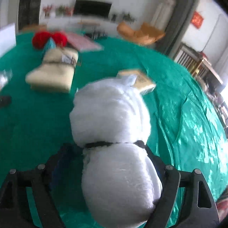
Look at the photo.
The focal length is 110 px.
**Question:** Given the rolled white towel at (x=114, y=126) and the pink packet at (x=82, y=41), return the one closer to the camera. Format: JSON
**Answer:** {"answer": "rolled white towel"}

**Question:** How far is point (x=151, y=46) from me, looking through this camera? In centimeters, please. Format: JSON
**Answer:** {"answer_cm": 218.0}

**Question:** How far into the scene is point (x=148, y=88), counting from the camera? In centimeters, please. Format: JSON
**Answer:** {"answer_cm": 18.8}

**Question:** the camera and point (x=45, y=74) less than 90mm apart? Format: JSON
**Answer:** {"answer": false}

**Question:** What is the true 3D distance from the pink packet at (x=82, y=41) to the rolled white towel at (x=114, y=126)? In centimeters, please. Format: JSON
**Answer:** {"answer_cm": 31.1}

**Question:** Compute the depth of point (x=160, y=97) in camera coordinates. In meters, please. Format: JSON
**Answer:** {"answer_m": 0.225}

